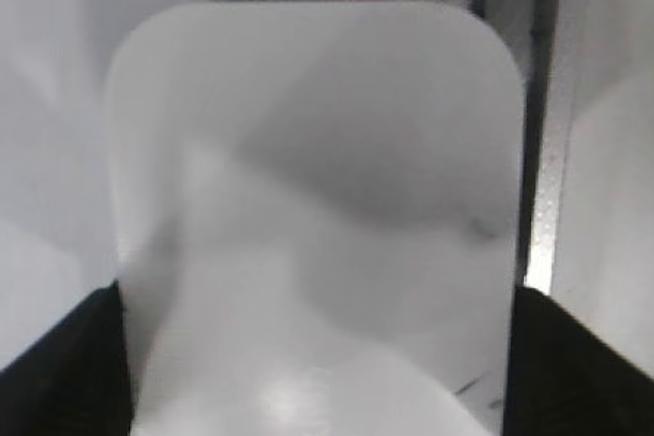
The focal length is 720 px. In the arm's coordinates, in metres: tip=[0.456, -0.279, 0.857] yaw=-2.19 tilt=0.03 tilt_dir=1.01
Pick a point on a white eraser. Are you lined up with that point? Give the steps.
White eraser: at (318, 227)
Where the gripper would land: (314, 334)
Error right in the image ~ 0.000 m
Error up in the image ~ 0.024 m
Image right, in the arm's axes = (cos(yaw), sin(yaw)) = (cos(-2.19), sin(-2.19)) = (-0.580, -0.814)
Image up, in the arm's axes = (-sin(yaw), cos(yaw)) = (0.814, -0.580)
Move = error right * image right + error up * image up = 0.000 * (-0.580, -0.814) + 0.024 * (0.814, -0.580) = (0.020, -0.014) m
New position = tip + move = (0.456, -0.279) + (0.020, -0.014) = (0.476, -0.293) m
Distance to move = sqrt(0.020**2 + (-0.014)**2) = 0.024 m
Lined up (within 0.02 m)? 0.024 >= 0.02, so no
